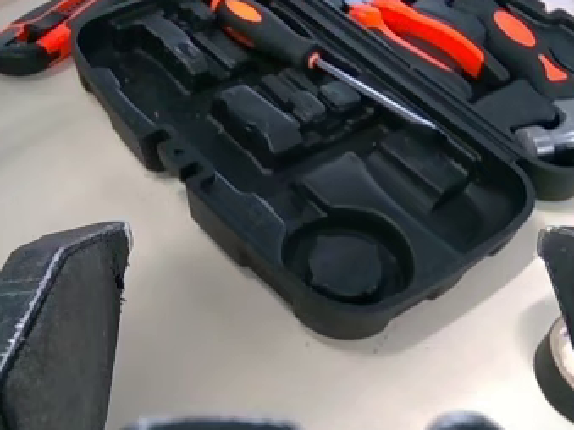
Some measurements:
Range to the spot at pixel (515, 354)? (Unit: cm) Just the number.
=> 26.5
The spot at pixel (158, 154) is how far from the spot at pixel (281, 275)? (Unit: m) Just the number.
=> 0.095
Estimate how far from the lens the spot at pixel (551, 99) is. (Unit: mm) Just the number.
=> 341
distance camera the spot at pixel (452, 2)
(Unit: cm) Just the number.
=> 39.5
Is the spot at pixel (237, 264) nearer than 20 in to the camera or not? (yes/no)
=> Yes
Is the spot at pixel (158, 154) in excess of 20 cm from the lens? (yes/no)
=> Yes
